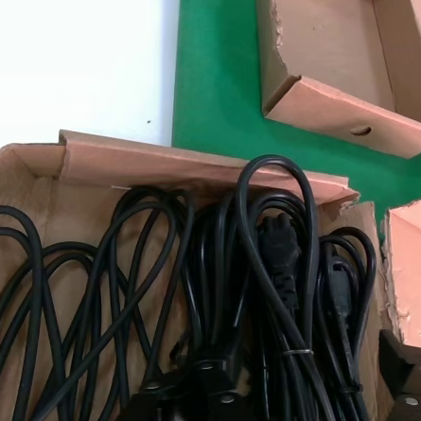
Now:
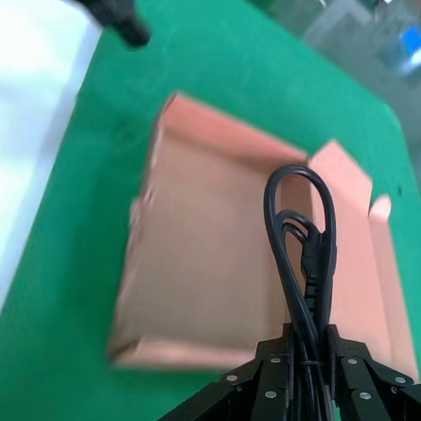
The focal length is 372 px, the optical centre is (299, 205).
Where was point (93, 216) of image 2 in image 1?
[225, 0]
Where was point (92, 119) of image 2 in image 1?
out of view
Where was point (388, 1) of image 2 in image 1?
out of view
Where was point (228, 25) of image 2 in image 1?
out of view
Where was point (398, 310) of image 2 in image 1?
out of view
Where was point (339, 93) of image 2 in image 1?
out of view
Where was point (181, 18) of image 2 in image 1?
out of view
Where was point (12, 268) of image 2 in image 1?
[173, 33]
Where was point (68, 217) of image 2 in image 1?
out of view
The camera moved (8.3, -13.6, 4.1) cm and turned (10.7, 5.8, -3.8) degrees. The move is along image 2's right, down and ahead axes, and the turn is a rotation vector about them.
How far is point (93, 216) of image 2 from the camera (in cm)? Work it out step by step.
Same point in image 1: (225, 0)
Lens distortion: small
With the camera's turn undone = (225, 0) rotated by (-10.7, -5.8, 3.8) degrees = (203, 74)
Parallax in y = 74 - 216 = -142 px
Pixels from centre = 74 - 205 = -131 px
Depth = (focal length * move down - pixels from centre * move ahead) / parallax = (372 * (-13.6) - (-131) * 4.1) / (-142) = (-5059.2 - (-537.1)) / (-142) = -4522.1 / (-142) = 31.8 cm
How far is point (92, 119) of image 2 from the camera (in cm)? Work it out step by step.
Same point in image 1: out of view, so can't triangulate
Depth ~ 35.3 cm
